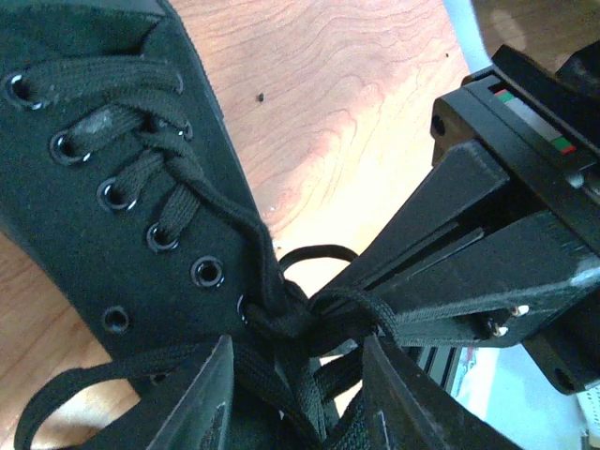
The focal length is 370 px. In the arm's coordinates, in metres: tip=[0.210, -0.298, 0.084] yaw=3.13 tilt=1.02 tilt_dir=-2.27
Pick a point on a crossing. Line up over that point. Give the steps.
Crossing: at (282, 319)
Going straight down, the gripper lands at: (273, 357)
Error right in the image ~ 0.002 m
Error up in the image ~ 0.010 m
Image right, in the arm's axes = (cos(yaw), sin(yaw)) = (cos(3.13), sin(3.13)) = (-1.000, 0.012)
Image up, in the arm's axes = (-sin(yaw), cos(yaw)) = (-0.012, -1.000)
Move = error right * image right + error up * image up = 0.002 * (-1.000, 0.012) + 0.010 * (-0.012, -1.000) = (-0.002, -0.010) m
New position = tip + move = (0.210, -0.298) + (-0.002, -0.010) = (0.208, -0.308) m
Distance to move = sqrt((-0.002)**2 + (-0.010)**2) = 0.010 m
Already lined up (within 0.02 m)? 0.010 < 0.02, so yes
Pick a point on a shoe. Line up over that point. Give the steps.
Shoe: at (85, 215)
Going straight down, the gripper lands at: (273, 357)
Error right in the image ~ -0.046 m
Error up in the image ~ 0.035 m
Image right, in the arm's axes = (cos(yaw), sin(yaw)) = (cos(3.13), sin(3.13)) = (-1.000, 0.012)
Image up, in the arm's axes = (-sin(yaw), cos(yaw)) = (-0.012, -1.000)
Move = error right * image right + error up * image up = -0.046 * (-1.000, 0.012) + 0.035 * (-0.012, -1.000) = (0.046, -0.036) m
New position = tip + move = (0.210, -0.298) + (0.046, -0.036) = (0.256, -0.334) m
Distance to move = sqrt(0.046**2 + (-0.036)**2) = 0.058 m
Already lined up (within 0.02 m)? 0.058 >= 0.02, so no
